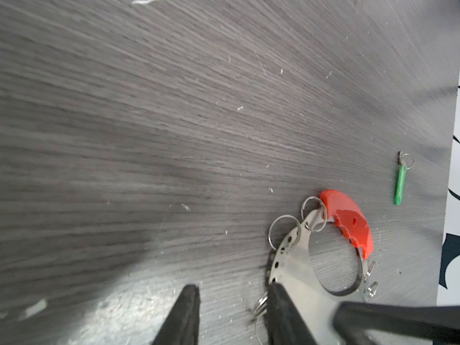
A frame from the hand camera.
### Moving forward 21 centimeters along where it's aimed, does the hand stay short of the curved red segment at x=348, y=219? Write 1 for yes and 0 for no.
0

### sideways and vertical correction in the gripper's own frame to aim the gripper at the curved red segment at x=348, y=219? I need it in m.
Right by 0.104 meters; down by 0.056 meters.

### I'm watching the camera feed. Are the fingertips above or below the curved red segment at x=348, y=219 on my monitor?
Below.

